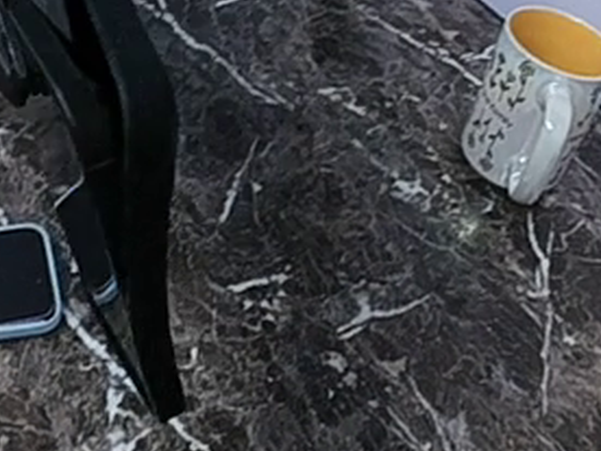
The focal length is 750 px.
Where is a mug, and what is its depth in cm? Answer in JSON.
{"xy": [549, 96], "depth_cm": 47.6}
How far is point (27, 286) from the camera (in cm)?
40.6
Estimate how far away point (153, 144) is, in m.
0.16
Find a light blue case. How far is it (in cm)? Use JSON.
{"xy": [27, 327], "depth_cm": 39.1}
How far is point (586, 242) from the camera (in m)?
0.54
